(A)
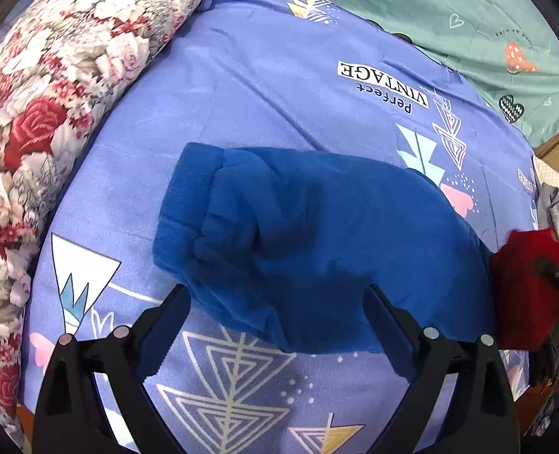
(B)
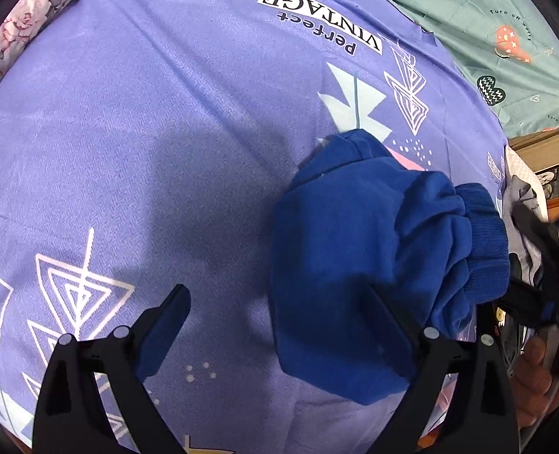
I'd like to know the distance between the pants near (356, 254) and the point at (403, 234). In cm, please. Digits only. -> 3.2
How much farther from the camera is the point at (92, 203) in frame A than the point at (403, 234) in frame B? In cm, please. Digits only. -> 5.7
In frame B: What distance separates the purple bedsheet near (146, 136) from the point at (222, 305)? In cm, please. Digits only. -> 12.8
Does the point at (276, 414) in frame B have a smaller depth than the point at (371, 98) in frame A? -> Yep
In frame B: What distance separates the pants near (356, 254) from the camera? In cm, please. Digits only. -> 11.2
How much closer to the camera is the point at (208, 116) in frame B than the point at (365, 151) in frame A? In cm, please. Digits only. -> 10.5
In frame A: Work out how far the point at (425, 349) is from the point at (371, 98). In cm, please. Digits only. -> 32.5
